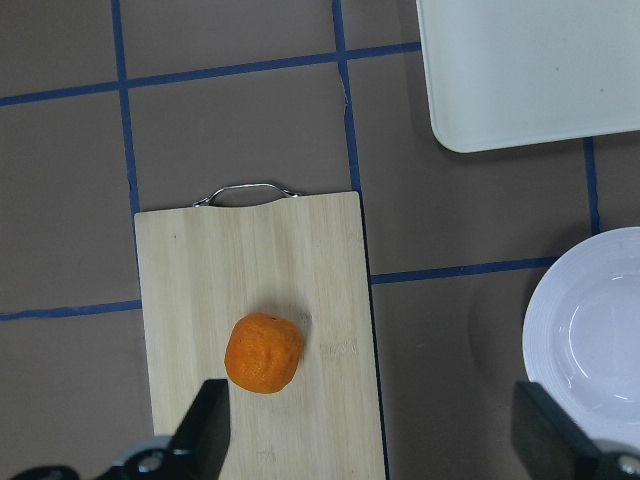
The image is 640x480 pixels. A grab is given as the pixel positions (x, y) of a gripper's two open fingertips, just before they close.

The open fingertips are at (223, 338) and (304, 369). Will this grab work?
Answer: Yes

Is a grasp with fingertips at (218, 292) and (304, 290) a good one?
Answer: No

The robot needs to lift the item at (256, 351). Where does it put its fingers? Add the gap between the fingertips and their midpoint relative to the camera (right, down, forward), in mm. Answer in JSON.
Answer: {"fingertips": [[221, 339], [308, 364]], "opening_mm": 90, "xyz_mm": [-59, 111, 456]}

